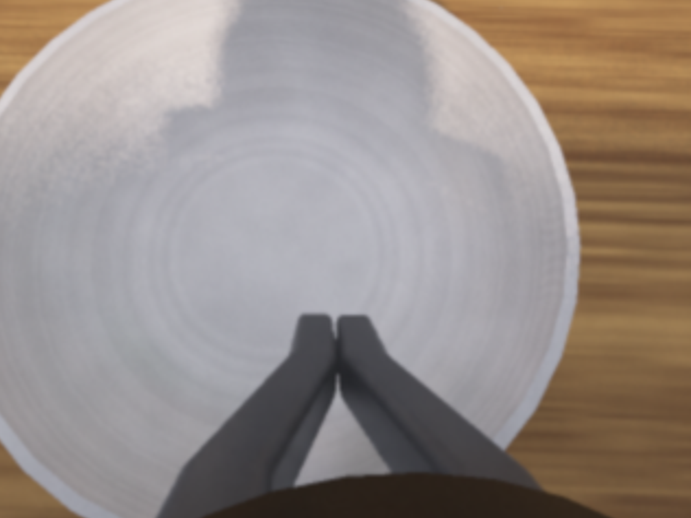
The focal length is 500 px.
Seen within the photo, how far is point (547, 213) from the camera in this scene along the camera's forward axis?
0.452ft

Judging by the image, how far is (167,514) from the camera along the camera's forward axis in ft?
0.21

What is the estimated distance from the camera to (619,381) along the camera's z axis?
0.17 m

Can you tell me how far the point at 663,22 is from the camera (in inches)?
8.19

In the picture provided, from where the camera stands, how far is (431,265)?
0.17m

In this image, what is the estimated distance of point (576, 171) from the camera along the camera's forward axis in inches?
7.40

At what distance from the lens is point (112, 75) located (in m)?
0.15
